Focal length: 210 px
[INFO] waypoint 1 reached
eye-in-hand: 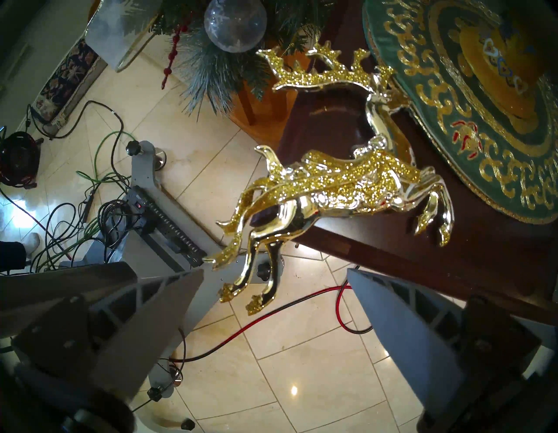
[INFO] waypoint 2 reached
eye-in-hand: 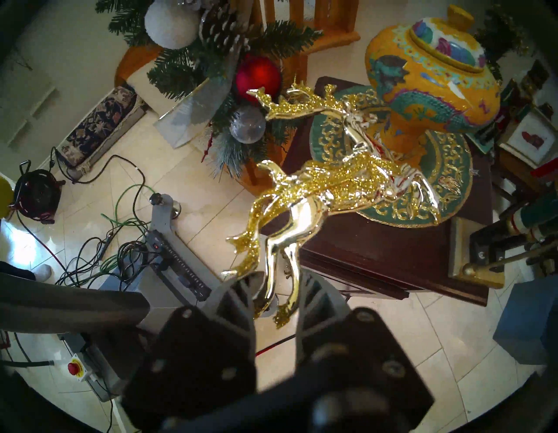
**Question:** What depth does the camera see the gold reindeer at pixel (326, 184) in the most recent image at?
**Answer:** About 11.1 cm.

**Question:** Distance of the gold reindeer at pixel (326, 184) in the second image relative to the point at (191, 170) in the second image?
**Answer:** 116.2 cm

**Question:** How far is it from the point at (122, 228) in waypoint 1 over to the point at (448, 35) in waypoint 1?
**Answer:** They're about 96.3 cm apart.

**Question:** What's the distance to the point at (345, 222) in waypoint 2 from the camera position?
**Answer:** It's about 27.2 cm away.

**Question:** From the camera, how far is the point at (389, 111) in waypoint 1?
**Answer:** The point at (389, 111) in waypoint 1 sits about 11.0 cm away.

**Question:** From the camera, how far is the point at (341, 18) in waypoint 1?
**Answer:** 12.8 cm from the camera.

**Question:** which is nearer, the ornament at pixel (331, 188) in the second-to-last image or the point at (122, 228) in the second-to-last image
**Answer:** That would be the ornament at pixel (331, 188) in the second-to-last image.

